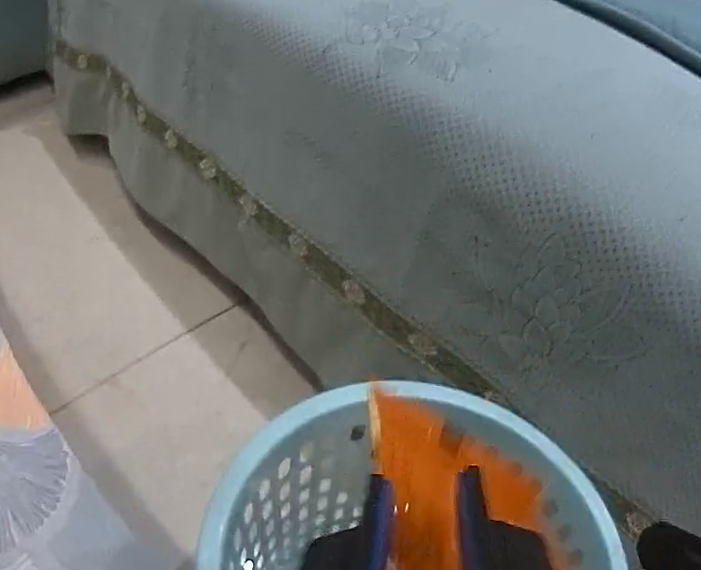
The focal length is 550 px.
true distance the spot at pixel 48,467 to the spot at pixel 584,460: 0.395 m.
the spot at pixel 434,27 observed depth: 0.455 m.
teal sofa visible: True.
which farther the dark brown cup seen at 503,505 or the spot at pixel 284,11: No dark brown cup in this image.
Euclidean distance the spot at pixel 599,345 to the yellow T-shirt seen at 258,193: Yellow T-shirt not visible.
